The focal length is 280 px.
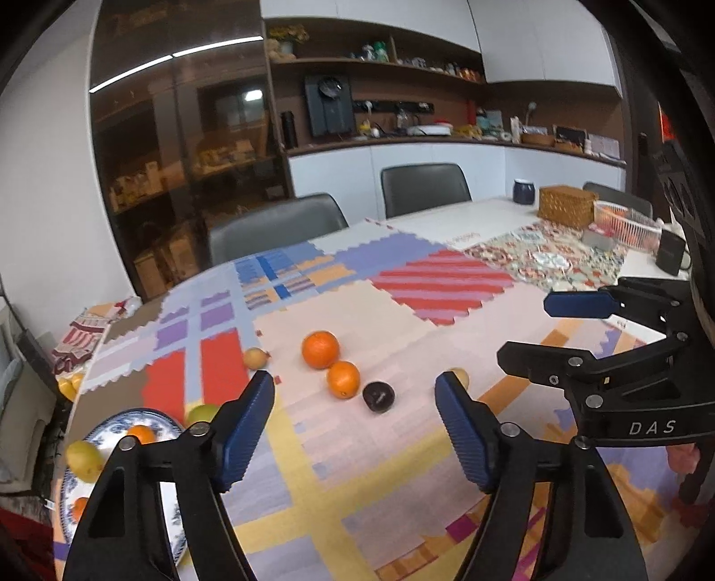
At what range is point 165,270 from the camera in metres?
1.07

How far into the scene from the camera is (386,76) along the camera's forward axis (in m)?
1.33

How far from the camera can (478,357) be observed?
26.1 centimetres

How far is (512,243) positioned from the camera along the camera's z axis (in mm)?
507

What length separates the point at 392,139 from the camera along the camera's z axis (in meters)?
1.14

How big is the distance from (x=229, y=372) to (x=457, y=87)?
7.946 feet

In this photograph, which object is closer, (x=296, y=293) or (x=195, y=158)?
(x=296, y=293)

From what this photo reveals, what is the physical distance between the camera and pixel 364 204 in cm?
121.9

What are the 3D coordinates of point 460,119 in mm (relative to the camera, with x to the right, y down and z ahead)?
(846, -1476, 1725)

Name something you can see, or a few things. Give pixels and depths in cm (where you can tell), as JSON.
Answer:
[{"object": "small tan fruit", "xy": [255, 357], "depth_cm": 28.2}, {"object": "dark blue jar", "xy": [523, 191], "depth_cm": 77.4}, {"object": "wicker basket", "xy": [565, 205], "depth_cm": 56.4}, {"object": "dark round fruit", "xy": [377, 395], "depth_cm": 21.7}, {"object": "pink slotted basket", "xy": [625, 223]}, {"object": "black box", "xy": [670, 252]}]

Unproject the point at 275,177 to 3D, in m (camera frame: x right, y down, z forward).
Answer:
(-0.377, -0.602, 1.175)

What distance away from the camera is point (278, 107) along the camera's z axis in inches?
45.98

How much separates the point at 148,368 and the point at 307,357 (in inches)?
10.13

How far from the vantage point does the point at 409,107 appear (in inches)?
57.96

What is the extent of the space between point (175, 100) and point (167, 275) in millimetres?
818

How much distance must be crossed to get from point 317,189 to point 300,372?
0.98 m

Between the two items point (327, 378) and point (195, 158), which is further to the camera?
point (195, 158)

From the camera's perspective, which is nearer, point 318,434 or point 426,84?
point 318,434
